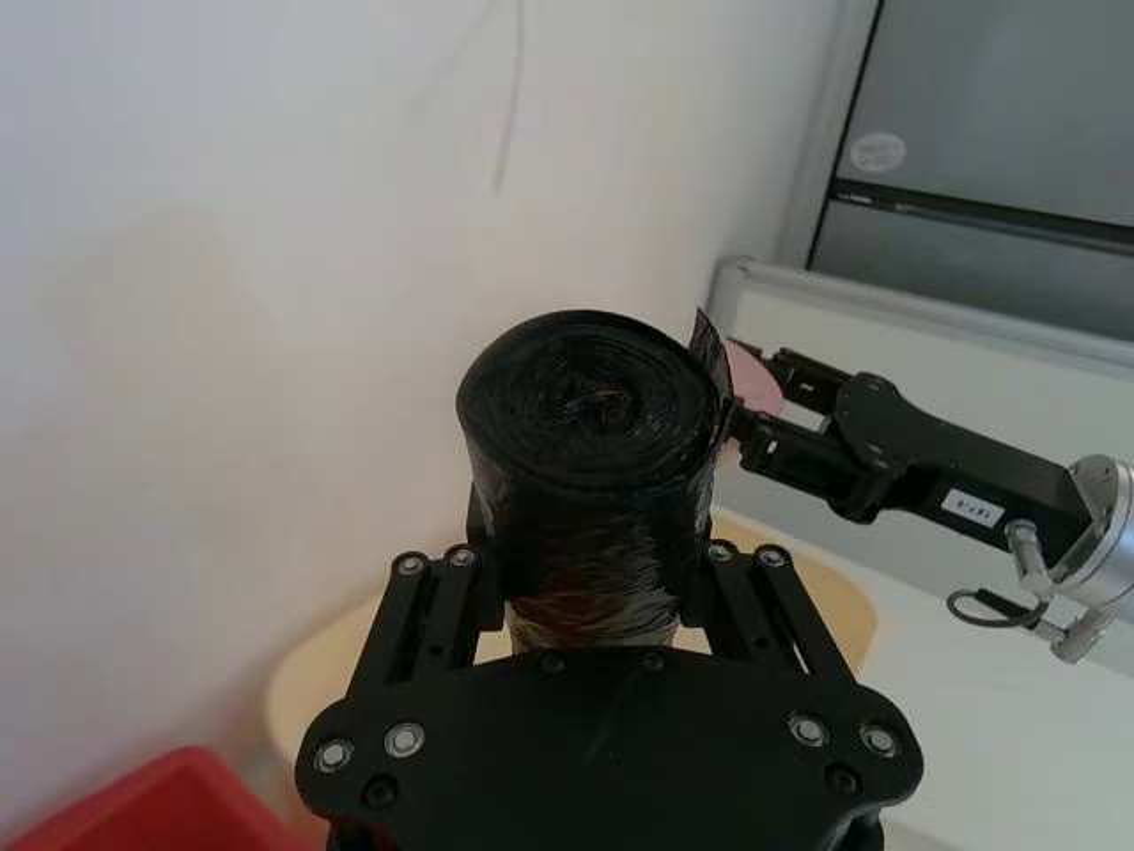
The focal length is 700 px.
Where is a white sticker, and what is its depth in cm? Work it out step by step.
Position in the image: (970, 504)
Edge pixels: (946, 498), (998, 519)
Span in the image = √((998 - 946)² + (519 - 498)²) = 56 px
Physical span ≈ 2.1 cm
Depth = focal length × physical span / span in the image = 700 × 2.1 / 56 = 26.2 cm
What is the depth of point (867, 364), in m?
0.759
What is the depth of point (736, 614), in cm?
14.5
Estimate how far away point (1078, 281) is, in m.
0.834
